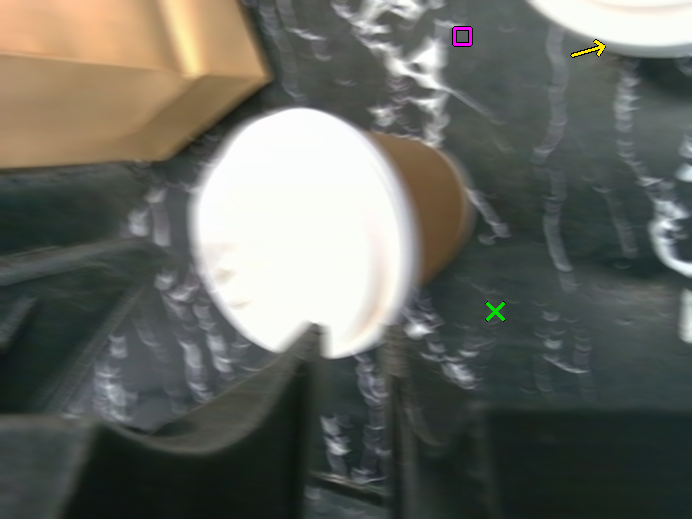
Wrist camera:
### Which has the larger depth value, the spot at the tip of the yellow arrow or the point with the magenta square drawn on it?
the point with the magenta square drawn on it

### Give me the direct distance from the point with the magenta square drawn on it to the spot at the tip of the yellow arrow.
11.6 centimeters

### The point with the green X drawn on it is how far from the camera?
24.9 centimeters

